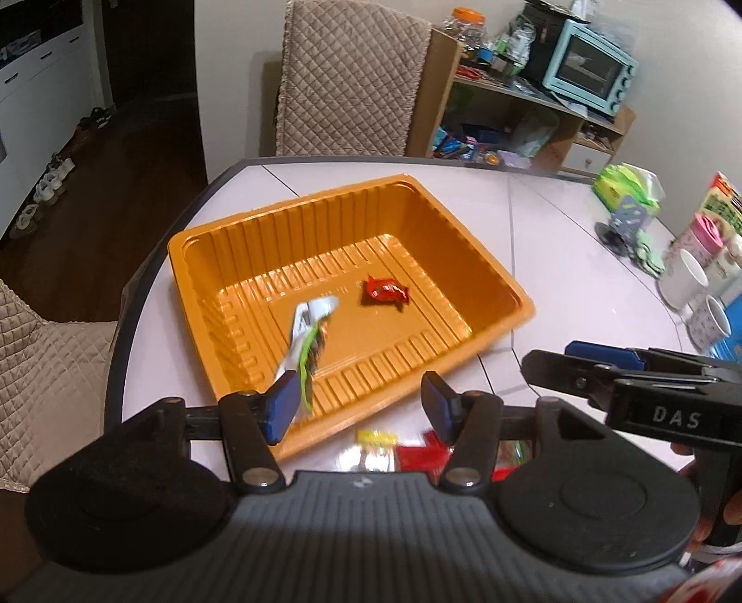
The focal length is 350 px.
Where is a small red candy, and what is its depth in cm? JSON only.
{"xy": [382, 290], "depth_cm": 33.5}
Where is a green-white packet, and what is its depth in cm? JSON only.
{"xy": [310, 315], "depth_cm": 29.6}
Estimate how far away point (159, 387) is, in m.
0.260
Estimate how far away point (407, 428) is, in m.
0.279
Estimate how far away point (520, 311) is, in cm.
28.8
